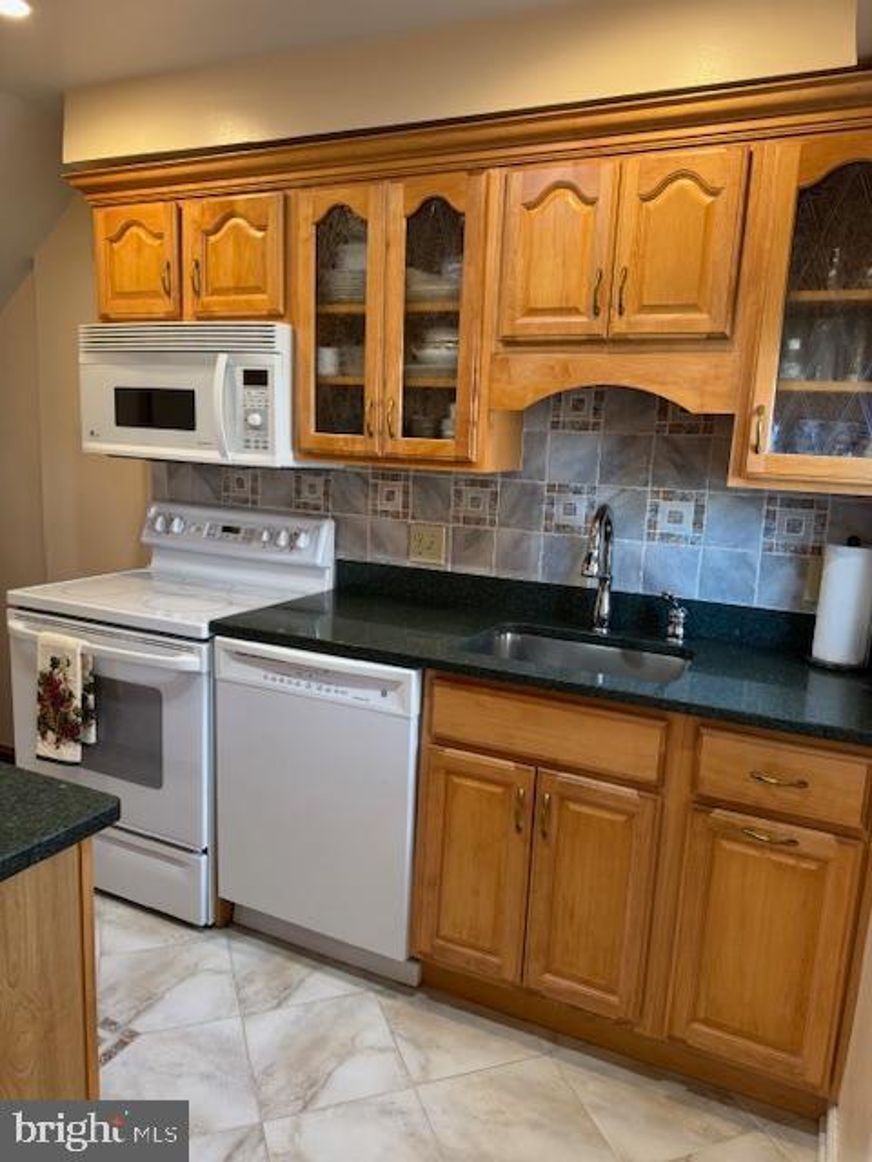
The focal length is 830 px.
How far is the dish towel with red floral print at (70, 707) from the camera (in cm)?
241.6
